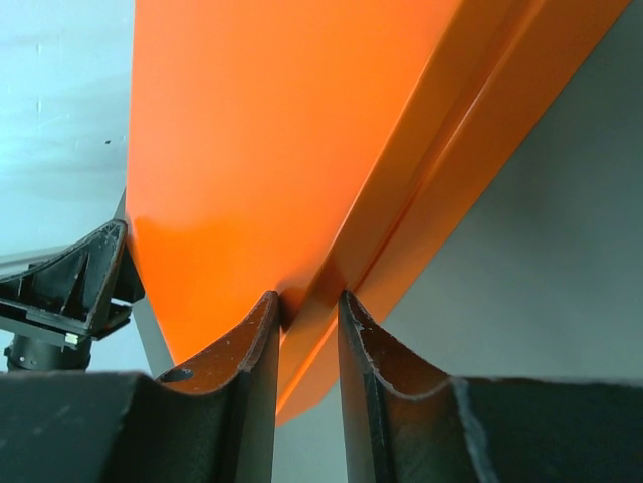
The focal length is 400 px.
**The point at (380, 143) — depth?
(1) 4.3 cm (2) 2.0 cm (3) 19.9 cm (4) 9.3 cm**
4

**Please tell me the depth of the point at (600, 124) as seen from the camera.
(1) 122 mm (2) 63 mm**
1

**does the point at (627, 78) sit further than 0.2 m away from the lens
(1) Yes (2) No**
2

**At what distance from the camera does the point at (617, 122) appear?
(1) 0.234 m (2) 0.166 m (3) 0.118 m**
3

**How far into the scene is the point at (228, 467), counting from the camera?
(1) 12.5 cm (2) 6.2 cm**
2

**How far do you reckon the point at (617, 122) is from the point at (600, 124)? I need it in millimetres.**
4 mm.

